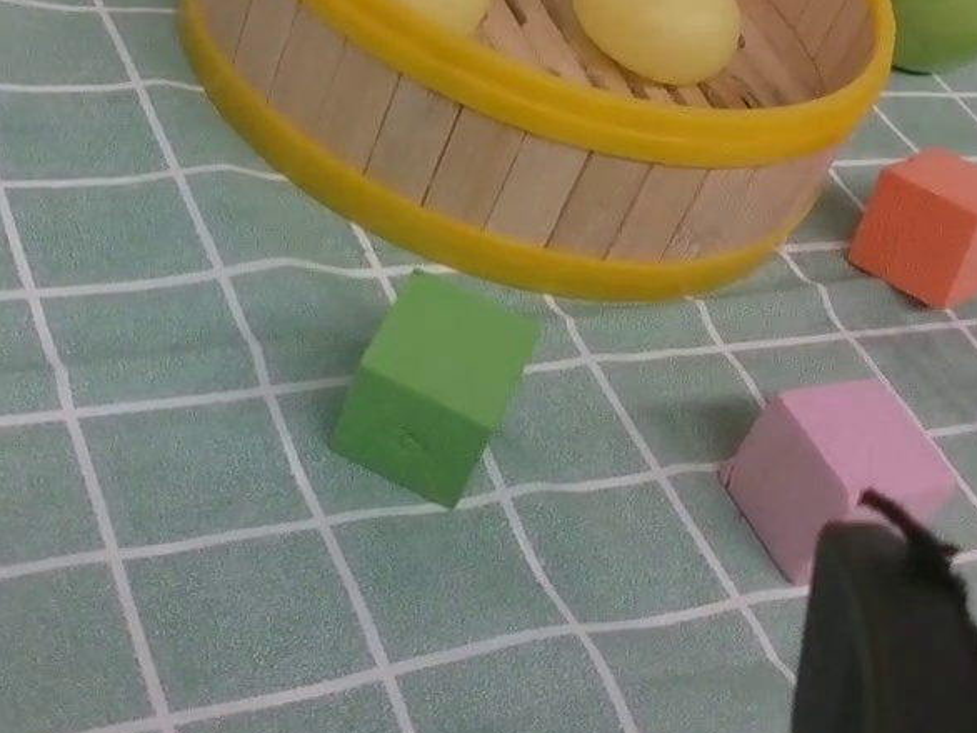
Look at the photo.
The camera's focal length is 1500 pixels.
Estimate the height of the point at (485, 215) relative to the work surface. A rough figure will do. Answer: Its height is 20 millimetres.
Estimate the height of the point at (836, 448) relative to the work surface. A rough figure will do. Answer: It's 35 millimetres up.
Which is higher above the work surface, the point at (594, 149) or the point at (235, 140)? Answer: It's the point at (594, 149).
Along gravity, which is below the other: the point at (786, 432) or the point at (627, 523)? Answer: It's the point at (627, 523).
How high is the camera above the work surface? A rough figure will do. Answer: The camera is at 257 millimetres.
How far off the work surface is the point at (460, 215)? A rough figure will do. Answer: Its height is 17 millimetres.
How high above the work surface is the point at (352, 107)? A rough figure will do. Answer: It's 32 millimetres up.
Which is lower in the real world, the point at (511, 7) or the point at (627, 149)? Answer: The point at (511, 7) is lower.
